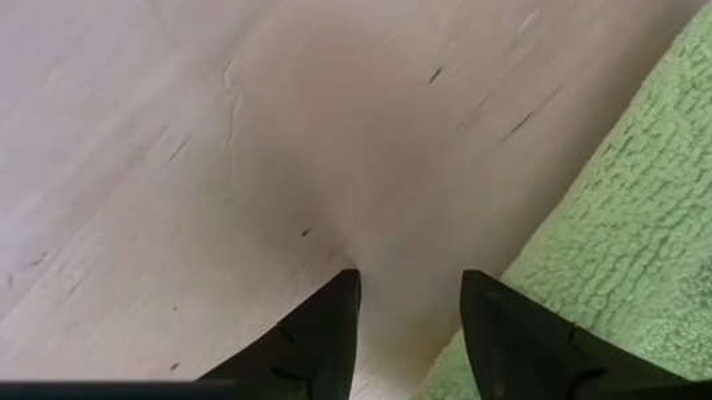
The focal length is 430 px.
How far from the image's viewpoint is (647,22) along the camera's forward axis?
98mm

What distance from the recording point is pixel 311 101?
91 mm

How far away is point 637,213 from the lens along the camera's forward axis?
94 millimetres

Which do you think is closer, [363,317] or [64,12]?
[64,12]

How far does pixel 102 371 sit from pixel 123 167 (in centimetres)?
5.1

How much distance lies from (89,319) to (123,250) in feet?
0.063

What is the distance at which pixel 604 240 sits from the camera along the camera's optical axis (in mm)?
95

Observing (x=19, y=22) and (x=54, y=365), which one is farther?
(x=54, y=365)

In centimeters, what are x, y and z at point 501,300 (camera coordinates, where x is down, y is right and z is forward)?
(2.0, 2.8, 8.3)

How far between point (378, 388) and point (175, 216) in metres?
0.071

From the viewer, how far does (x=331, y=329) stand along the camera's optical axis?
0.237ft

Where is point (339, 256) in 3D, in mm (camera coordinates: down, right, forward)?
(13, -4, 103)

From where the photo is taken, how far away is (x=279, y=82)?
0.089 metres

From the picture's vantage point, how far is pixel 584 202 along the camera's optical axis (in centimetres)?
9.5

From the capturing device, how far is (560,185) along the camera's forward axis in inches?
4.24

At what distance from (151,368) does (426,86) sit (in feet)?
0.304

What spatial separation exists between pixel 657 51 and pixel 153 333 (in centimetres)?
13.6

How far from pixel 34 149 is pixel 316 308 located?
2.48 inches

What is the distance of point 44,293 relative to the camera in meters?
0.094

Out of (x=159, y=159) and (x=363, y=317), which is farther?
(x=363, y=317)

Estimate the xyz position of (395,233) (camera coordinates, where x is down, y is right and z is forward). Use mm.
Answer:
(8, 10, 104)
